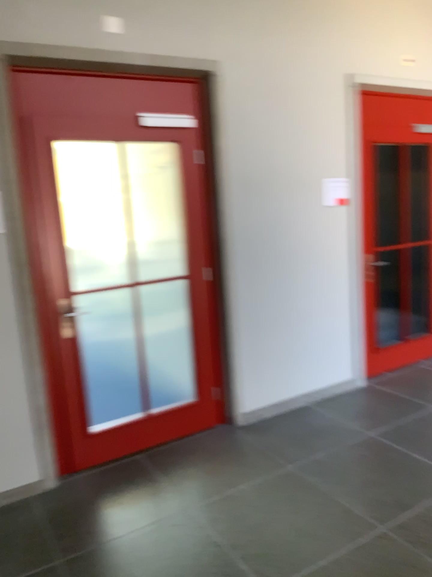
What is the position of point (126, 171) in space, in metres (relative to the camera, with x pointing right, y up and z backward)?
(-0.54, 0.68, -2.97)

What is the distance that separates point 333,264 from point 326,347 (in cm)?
66

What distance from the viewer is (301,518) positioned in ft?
7.91

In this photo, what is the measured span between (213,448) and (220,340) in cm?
72

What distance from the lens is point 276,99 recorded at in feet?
11.1

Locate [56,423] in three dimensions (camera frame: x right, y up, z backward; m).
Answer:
(-0.95, -0.84, -2.89)

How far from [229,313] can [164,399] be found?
73 centimetres

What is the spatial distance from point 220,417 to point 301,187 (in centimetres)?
177

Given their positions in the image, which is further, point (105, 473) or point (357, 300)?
point (357, 300)

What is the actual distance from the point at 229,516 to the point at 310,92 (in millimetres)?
2847

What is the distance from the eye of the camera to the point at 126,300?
3.06m

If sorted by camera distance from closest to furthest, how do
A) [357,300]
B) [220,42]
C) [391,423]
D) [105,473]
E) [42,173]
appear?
[42,173]
[105,473]
[220,42]
[391,423]
[357,300]

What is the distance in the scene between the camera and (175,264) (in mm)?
3217

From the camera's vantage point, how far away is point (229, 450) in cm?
311

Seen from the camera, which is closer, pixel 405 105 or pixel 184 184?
pixel 184 184

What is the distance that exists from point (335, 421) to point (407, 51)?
3010 mm

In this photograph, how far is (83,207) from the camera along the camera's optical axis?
2863 mm

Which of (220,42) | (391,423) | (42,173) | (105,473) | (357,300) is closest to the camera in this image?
(42,173)

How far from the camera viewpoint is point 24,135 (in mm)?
2658

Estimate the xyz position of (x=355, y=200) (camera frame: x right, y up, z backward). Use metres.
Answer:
(1.12, 0.65, -3.85)

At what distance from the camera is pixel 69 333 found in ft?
9.49

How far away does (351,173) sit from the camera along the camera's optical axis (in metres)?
3.80

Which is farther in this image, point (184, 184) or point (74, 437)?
point (184, 184)
